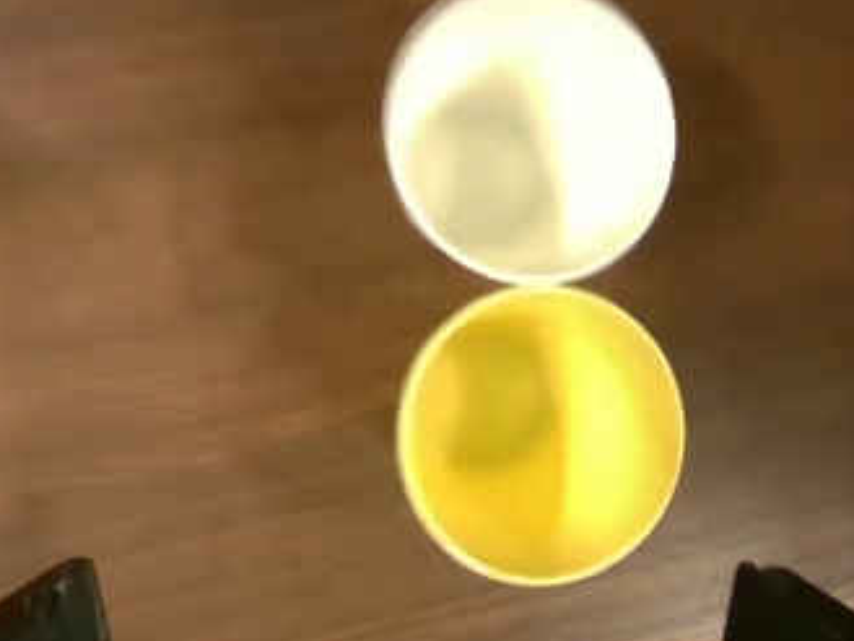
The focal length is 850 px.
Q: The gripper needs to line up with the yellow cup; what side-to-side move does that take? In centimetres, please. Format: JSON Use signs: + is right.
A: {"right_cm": 4}
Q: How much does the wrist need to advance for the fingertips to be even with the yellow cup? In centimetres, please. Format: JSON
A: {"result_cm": 18}
